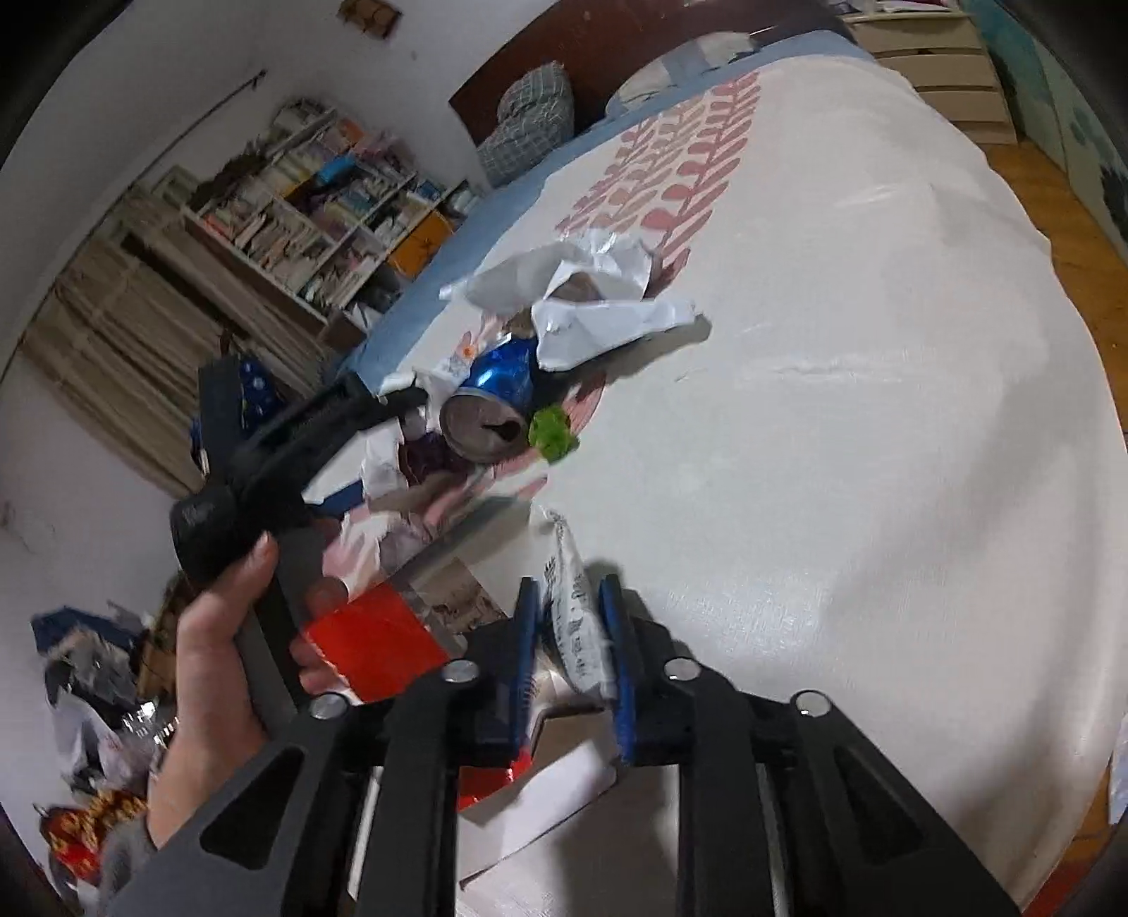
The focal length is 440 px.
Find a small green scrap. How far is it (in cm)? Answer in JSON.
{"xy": [554, 434], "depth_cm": 19.9}
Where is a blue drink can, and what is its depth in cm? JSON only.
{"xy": [493, 402], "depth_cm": 21.9}
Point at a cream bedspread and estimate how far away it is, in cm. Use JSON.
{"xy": [880, 422], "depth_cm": 10.4}
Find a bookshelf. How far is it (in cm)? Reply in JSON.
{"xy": [317, 205], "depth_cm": 175.2}
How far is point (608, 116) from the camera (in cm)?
113.6
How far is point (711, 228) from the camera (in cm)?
25.9
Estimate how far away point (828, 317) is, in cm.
13.8
